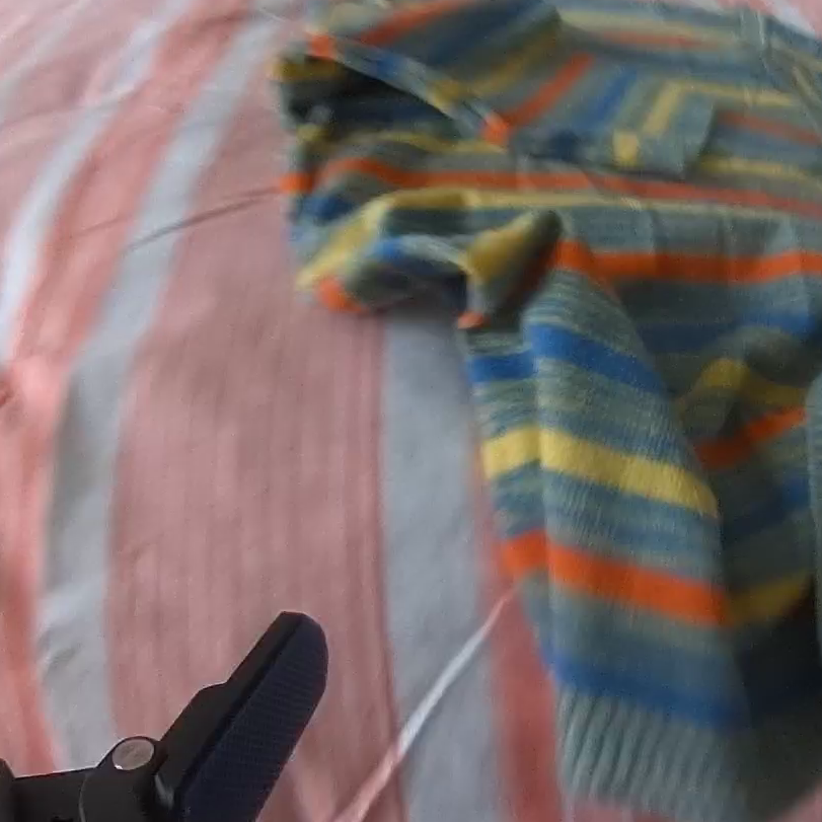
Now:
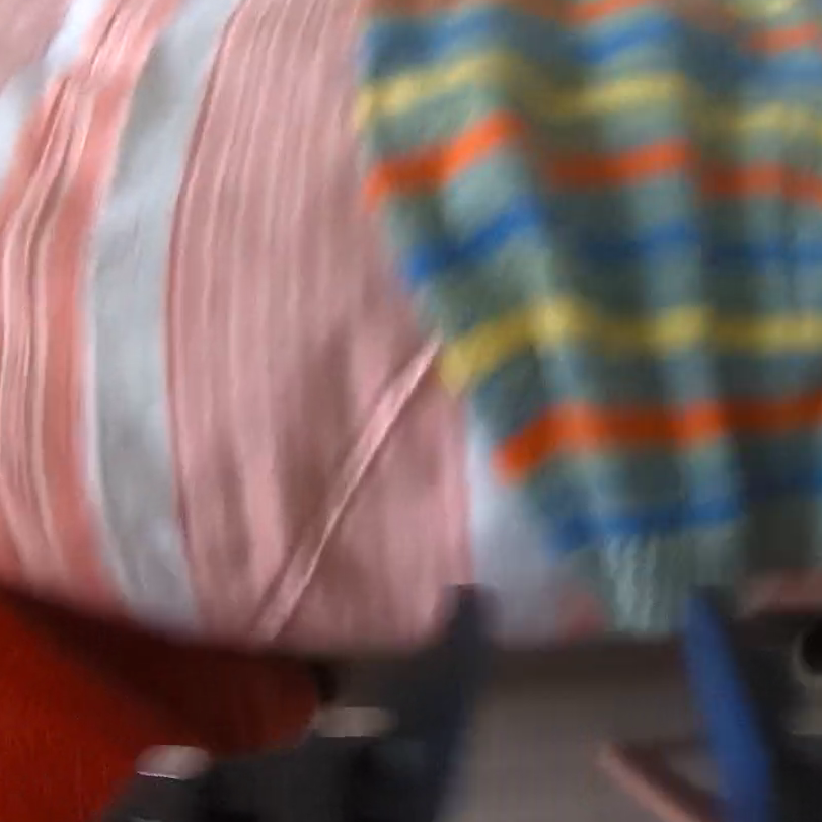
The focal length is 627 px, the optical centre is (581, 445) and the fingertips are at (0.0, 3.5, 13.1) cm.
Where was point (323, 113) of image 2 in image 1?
[240, 508]
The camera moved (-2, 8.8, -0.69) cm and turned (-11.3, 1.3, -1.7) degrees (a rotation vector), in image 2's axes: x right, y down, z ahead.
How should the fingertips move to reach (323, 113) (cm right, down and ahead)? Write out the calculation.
In image 1: (240, 508)
Lens distortion: too large to triangulate
Depth ≈ 16.5 cm
Right of the camera ≈ -8.1 cm
Down from the camera ≈ -10.4 cm
Offset = (right, down, depth) - fingertips = (-8.1, -10.4, 16.5) - (0.0, 3.5, 13.1) = (-8.1, -13.9, 3.4) cm
Between the fingers? no
